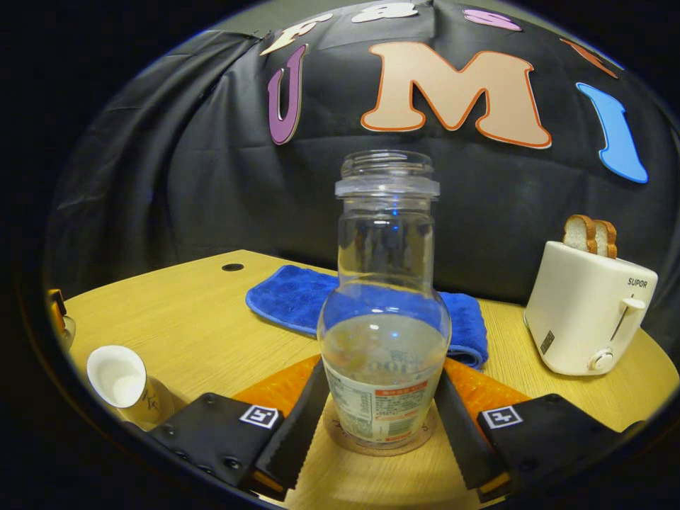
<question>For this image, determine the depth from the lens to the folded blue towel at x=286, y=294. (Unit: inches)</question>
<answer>about 14.2 inches</answer>
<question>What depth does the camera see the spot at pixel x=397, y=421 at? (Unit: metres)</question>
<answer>about 0.090 metres</answer>
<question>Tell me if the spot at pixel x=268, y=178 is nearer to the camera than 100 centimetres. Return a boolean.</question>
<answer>true</answer>
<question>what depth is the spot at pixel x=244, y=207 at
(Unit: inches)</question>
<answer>about 25.9 inches</answer>
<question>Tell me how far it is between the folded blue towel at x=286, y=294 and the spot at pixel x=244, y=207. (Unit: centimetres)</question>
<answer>about 43.9 centimetres</answer>
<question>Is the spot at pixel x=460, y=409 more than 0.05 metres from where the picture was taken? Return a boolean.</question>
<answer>true</answer>
